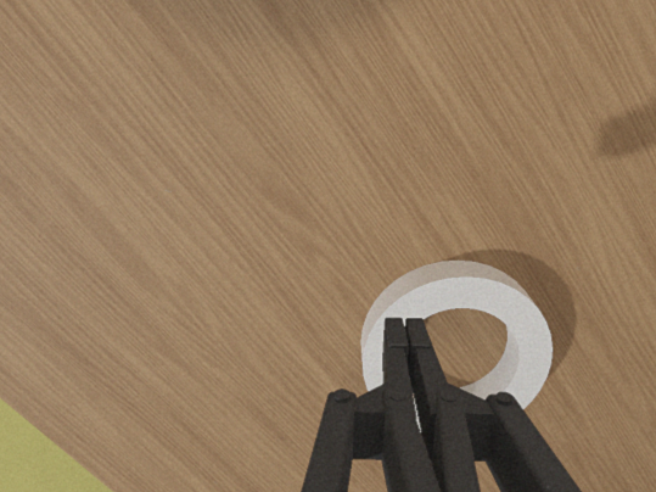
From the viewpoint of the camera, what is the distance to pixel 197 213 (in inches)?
12.34

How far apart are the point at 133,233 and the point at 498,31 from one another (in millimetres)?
233

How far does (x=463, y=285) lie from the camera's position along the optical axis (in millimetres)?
301

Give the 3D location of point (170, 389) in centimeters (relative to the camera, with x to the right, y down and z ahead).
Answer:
(-10.7, 9.8, 36.0)

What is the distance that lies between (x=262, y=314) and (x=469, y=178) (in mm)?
152

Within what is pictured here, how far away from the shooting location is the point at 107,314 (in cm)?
34.0

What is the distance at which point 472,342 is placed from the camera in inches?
13.50

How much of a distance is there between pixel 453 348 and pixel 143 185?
0.716ft

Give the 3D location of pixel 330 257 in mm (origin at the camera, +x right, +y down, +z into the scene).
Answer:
(2, 7, 322)

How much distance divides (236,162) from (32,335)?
18.1cm

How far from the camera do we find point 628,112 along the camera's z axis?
28.8 cm

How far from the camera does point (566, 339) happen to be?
0.341 metres

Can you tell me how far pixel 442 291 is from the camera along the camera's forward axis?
0.303 m

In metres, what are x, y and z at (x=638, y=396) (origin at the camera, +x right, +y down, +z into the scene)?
(0.214, 0.104, 0.357)

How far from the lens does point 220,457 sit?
382mm

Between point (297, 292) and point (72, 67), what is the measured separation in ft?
0.576

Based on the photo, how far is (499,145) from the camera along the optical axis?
29.6 centimetres

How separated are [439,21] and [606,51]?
0.090 m
